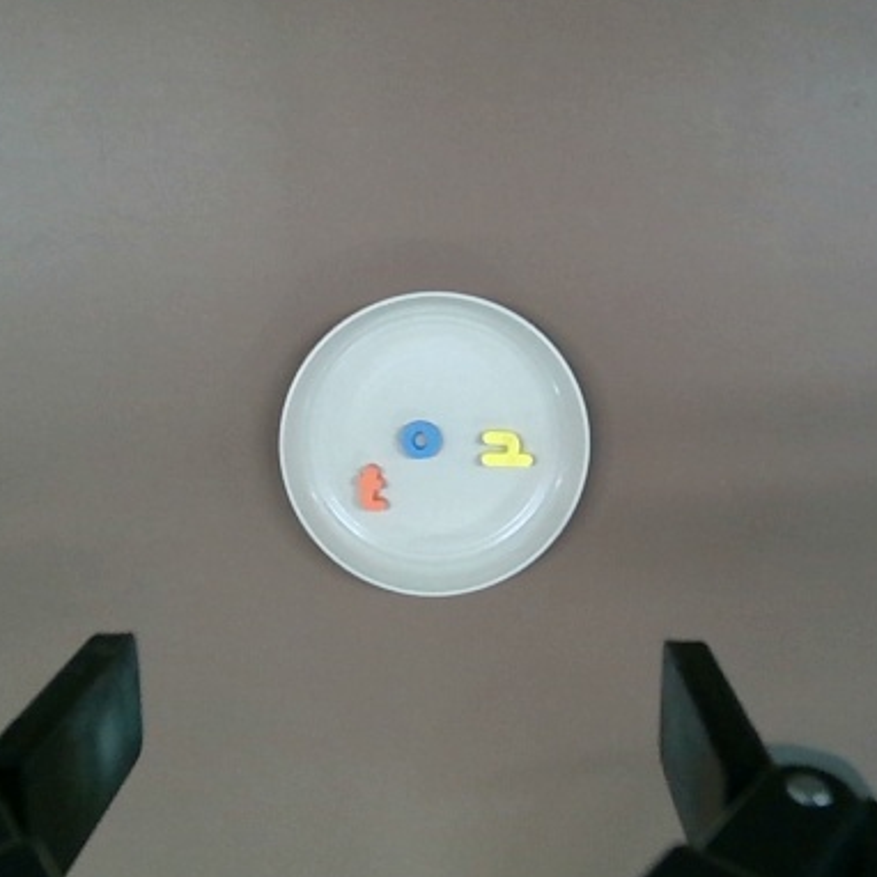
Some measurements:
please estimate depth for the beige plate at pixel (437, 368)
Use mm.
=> 583
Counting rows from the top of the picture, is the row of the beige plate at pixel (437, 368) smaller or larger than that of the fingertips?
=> smaller
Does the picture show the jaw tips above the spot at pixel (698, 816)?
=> yes
